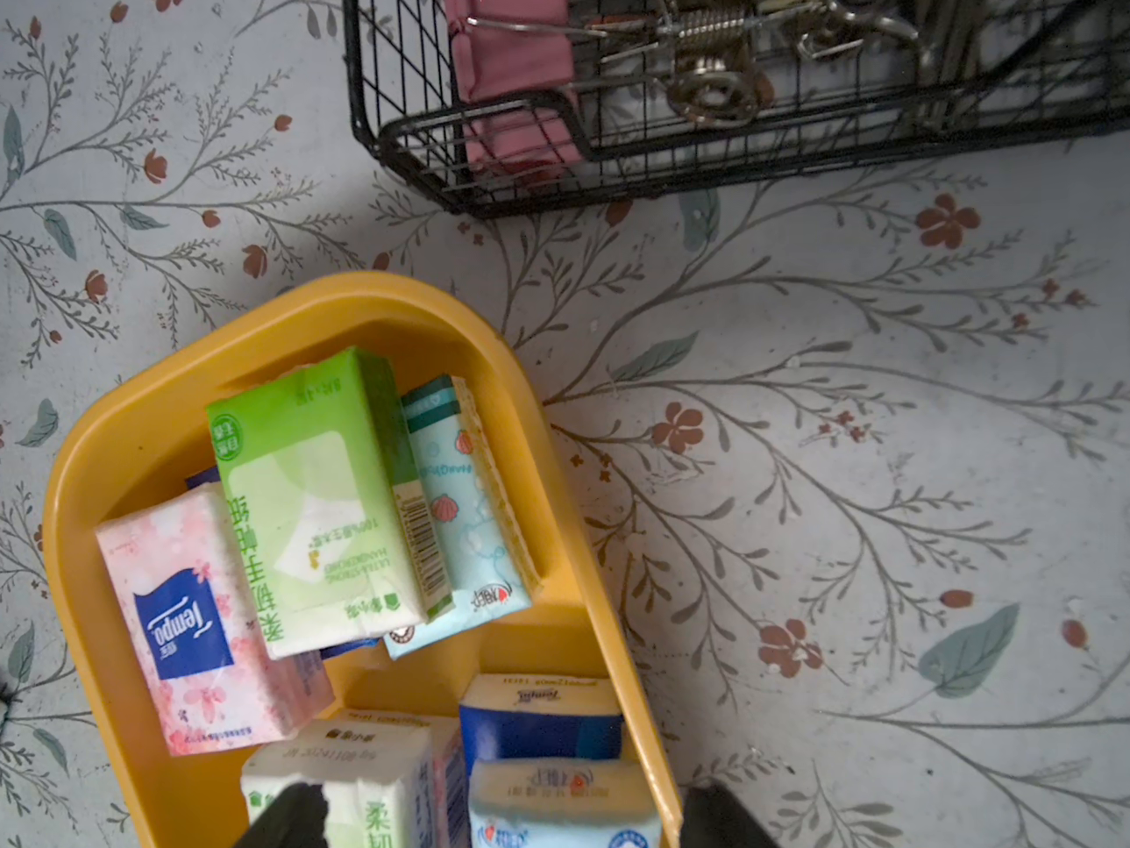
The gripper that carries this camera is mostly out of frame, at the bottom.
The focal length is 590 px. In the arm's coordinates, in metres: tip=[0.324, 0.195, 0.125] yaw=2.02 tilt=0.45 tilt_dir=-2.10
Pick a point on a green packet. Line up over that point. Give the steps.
Green packet: at (335, 530)
Where the gripper would land: (602, 598)
Error right in the image ≈ -0.067 m
Error up in the image ≈ 0.030 m
Image right, in the arm's axes = (cos(yaw), sin(yaw)) = (cos(2.02), sin(2.02)) = (-0.434, 0.901)
Image up, in the arm's axes = (-sin(yaw), cos(yaw)) = (-0.901, -0.434)
Move = error right * image right + error up * image up = -0.067 * (-0.434, 0.901) + 0.030 * (-0.901, -0.434) = (0.002, -0.073) m
New position = tip + move = (0.324, 0.195) + (0.002, -0.073) = (0.326, 0.122) m
Length of the move = sqrt(0.002^2 + (-0.073)^2) = 0.073 m
Lined up before the move (within 0.02 m)? 0.073 >= 0.02, so no
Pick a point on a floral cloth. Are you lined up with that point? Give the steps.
Floral cloth: at (966, 436)
Where the gripper would land: (602, 598)
Error right in the image ≈ 0.109 m
Error up in the image ≈ 0.056 m
Image right, in the arm's axes = (cos(yaw), sin(yaw)) = (cos(2.02), sin(2.02)) = (-0.434, 0.901)
Image up, in the arm's axes = (-sin(yaw), cos(yaw)) = (-0.901, -0.434)
Move = error right * image right + error up * image up = 0.109 * (-0.434, 0.901) + 0.056 * (-0.901, -0.434) = (-0.098, 0.074) m
New position = tip + move = (0.324, 0.195) + (-0.098, 0.074) = (0.226, 0.269) m
Length of the move = sqrt((-0.098)^2 + 0.074^2) = 0.123 m
Lined up (within 0.02 m)? 0.123 >= 0.02, so no
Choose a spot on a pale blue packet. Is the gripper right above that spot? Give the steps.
Pale blue packet: at (486, 560)
Where the gripper would land: (602, 598)
Error right in the image ≈ -0.032 m
Error up in the image ≈ 0.018 m
Image right, in the arm's axes = (cos(yaw), sin(yaw)) = (cos(2.02), sin(2.02)) = (-0.434, 0.901)
Image up, in the arm's axes = (-sin(yaw), cos(yaw)) = (-0.901, -0.434)
Move = error right * image right + error up * image up = -0.032 * (-0.434, 0.901) + 0.018 * (-0.901, -0.434) = (-0.002, -0.037) m
New position = tip + move = (0.324, 0.195) + (-0.002, -0.037) = (0.322, 0.158) m
Length of the move = sqrt((-0.002)^2 + (-0.037)^2) = 0.037 m
Lined up (within 0.02 m)? 0.037 >= 0.02, so no
